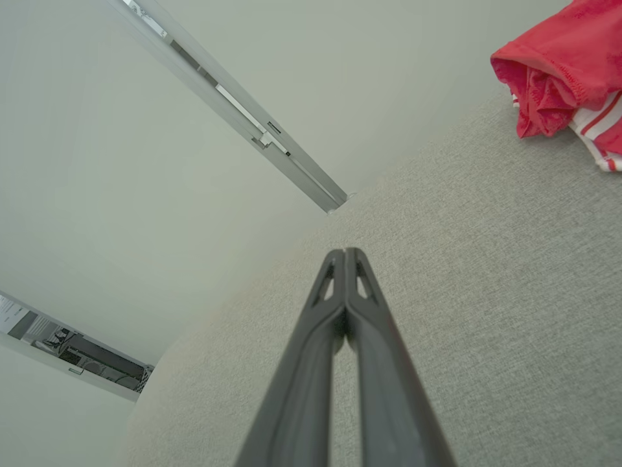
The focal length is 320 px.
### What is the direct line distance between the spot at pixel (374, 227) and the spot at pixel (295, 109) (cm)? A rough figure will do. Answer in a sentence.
The actual distance between the spot at pixel (374, 227) and the spot at pixel (295, 109) is close to 46cm.

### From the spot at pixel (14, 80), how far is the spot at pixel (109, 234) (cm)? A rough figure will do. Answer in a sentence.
The segment joining the spot at pixel (14, 80) and the spot at pixel (109, 234) has a length of 41cm.

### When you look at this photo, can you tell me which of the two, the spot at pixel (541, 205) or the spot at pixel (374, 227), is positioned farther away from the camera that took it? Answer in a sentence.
Of the two, the spot at pixel (541, 205) and the spot at pixel (374, 227), the farther is the spot at pixel (374, 227).

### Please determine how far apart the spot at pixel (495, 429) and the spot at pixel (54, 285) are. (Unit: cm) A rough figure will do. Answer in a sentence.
The distance separating the spot at pixel (495, 429) and the spot at pixel (54, 285) is roughly 126cm.

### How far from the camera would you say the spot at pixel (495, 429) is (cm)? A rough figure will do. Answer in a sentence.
The spot at pixel (495, 429) lies at roughly 16cm from the camera.

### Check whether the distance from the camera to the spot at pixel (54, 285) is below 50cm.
no

